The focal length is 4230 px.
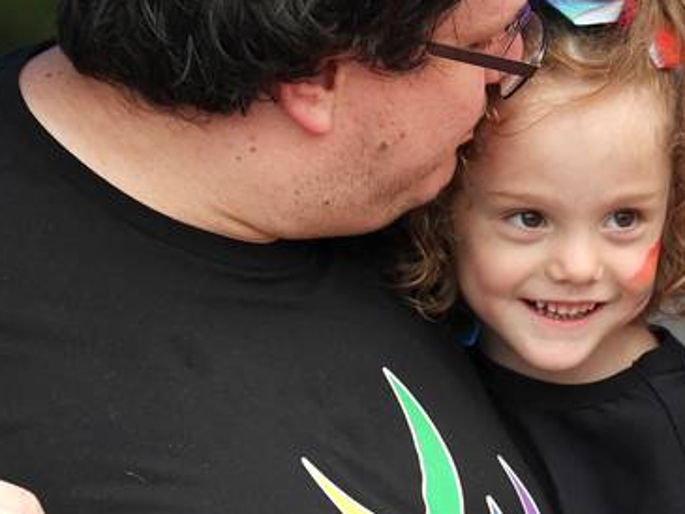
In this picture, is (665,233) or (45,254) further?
(665,233)

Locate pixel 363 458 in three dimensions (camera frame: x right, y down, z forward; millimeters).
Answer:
(21, 208, 4363)

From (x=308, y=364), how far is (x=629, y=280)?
25.2 inches

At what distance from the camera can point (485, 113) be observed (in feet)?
15.8

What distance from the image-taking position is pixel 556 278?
16.1 ft

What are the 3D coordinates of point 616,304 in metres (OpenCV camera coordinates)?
(0.33, 0.06, 5.04)

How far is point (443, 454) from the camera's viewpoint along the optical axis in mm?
4515

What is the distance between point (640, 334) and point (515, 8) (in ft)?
2.39

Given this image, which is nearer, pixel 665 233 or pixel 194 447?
pixel 194 447

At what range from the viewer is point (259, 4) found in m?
4.35

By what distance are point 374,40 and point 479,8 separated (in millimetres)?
160

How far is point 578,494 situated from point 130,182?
2.64ft

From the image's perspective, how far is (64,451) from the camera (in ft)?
13.6

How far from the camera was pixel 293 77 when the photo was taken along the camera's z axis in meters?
4.47

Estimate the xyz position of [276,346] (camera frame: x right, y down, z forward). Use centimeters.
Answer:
(-7, 9, 443)

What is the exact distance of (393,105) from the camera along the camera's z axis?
4558 millimetres

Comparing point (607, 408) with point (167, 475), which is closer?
point (167, 475)

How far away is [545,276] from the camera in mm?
4928

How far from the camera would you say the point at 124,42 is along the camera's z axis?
4393mm

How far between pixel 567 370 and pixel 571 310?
14 cm

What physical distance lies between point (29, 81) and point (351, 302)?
0.43 meters
